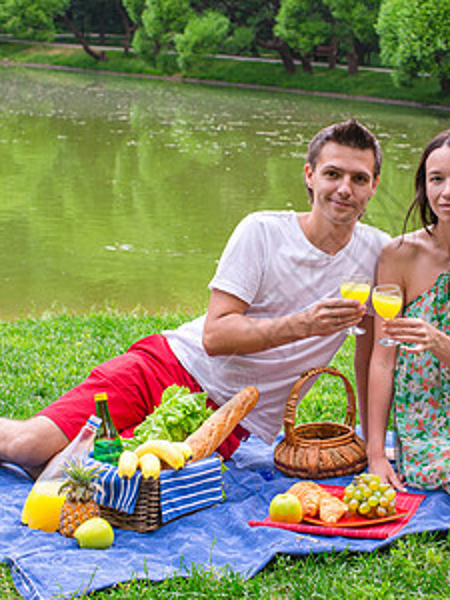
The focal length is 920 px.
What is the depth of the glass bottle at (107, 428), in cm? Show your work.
Edge pixels: (106, 393), (105, 462)
Actual span ≈ 27.7 cm
Span in the image = sqrt((106 - 105)^2 + (462 - 393)^2) = 69 px
Depth = focal length * actual span / span in the image = 920 * 27.7 / 69 = 369.3 cm
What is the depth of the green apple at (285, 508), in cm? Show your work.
Edge pixels: (268, 509), (302, 509)
Actual span ≈ 13.5 cm
Span in the image = 302 - 268 = 34 px
Depth = focal length * actual span / span in the image = 920 * 13.5 / 34 = 365.3 cm
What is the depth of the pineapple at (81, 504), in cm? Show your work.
Edge pixels: (75, 463), (72, 537)
Actual span ≈ 27.9 cm
Span in the image = sqrt((75 - 72)^2 + (537 - 463)^2) = 74 px
Depth = focal length * actual span / span in the image = 920 * 27.9 / 74 = 346.9 cm
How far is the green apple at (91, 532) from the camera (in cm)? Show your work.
Edge pixels: (73, 535), (114, 535)
Actual span ≈ 15.0 cm
Span in the image = 114 - 73 = 41 px
Depth = focal length * actual span / span in the image = 920 * 15.0 / 41 = 336.6 cm
